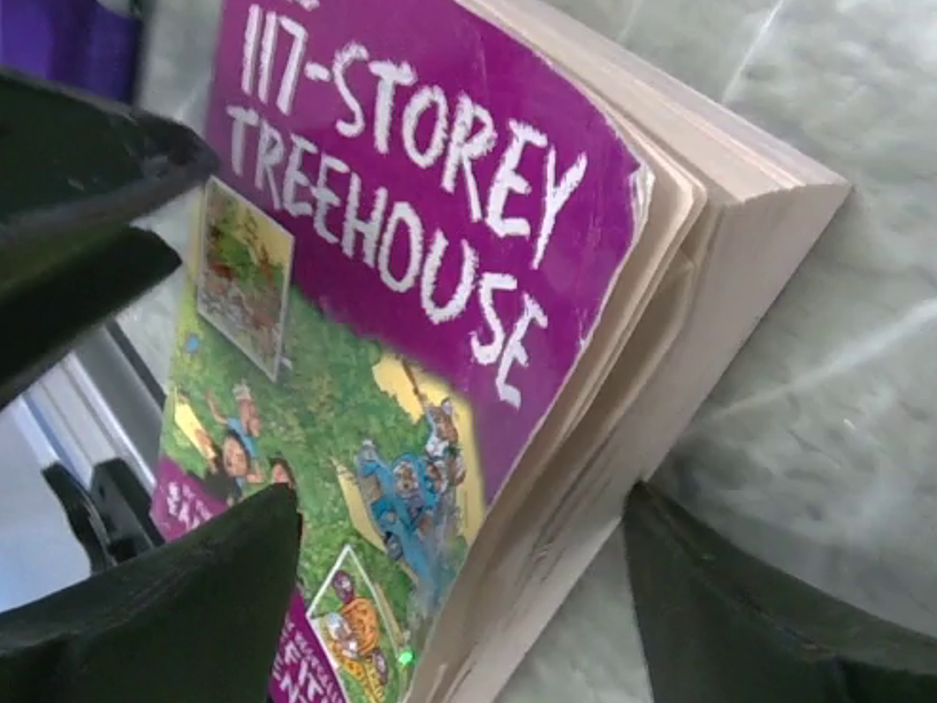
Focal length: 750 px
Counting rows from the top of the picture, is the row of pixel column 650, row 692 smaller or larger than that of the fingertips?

Larger.

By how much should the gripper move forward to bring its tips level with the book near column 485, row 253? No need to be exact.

8mm.

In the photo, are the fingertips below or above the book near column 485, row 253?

Below.

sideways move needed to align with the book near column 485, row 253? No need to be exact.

Right 5mm.

